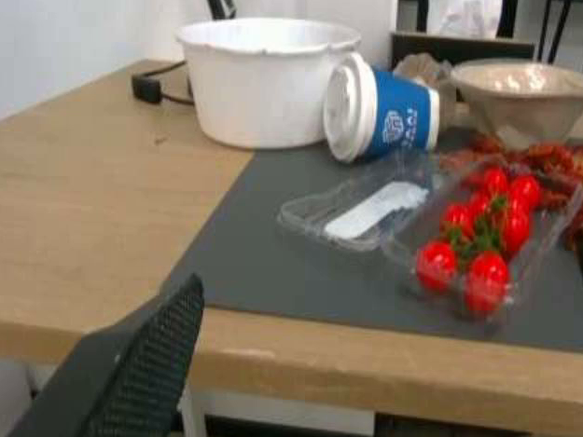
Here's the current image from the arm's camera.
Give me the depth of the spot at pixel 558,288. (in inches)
11.8 in.
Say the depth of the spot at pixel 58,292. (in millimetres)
313 mm.
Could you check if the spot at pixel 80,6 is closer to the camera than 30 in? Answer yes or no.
No.
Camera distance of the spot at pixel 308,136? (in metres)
0.519 m.
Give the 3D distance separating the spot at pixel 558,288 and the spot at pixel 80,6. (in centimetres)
90.2 cm.
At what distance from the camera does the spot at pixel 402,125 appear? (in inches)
18.6 in.
